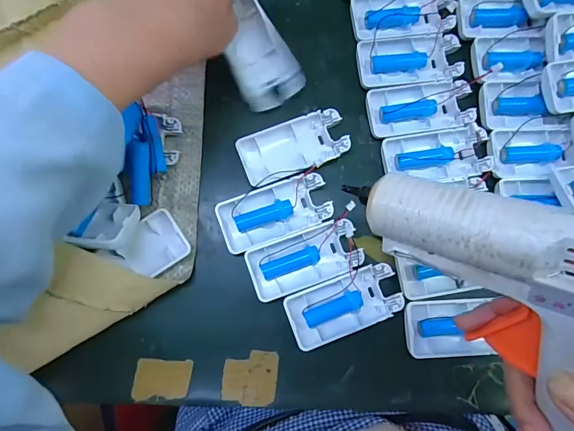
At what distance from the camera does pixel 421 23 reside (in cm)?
35.5

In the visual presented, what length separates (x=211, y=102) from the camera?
13.37 inches

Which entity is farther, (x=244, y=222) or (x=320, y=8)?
(x=320, y=8)

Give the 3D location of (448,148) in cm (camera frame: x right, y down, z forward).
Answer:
(14.4, -5.9, 33.3)

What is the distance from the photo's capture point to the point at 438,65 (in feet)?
1.15

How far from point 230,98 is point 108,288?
0.617 feet

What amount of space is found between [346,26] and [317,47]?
34mm

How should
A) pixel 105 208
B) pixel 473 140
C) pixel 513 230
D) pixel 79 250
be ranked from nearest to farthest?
pixel 513 230, pixel 79 250, pixel 105 208, pixel 473 140

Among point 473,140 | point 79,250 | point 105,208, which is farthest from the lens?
point 473,140

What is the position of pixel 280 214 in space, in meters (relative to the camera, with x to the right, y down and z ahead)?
(-0.006, -0.001, 0.321)

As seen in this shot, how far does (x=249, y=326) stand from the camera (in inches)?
12.64

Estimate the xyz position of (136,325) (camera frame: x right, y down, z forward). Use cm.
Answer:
(-12.4, 9.1, 30.9)

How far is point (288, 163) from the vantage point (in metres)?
0.34

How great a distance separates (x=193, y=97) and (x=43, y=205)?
179 mm

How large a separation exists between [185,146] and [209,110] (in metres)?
0.04

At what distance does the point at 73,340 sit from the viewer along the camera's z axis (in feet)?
0.95

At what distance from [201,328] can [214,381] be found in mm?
44

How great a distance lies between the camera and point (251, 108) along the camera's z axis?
1.090 feet

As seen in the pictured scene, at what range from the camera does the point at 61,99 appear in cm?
19.3

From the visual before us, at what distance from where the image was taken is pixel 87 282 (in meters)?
0.28

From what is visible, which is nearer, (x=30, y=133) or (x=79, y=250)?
(x=30, y=133)

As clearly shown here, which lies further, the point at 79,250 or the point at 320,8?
the point at 320,8

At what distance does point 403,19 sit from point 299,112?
0.13m
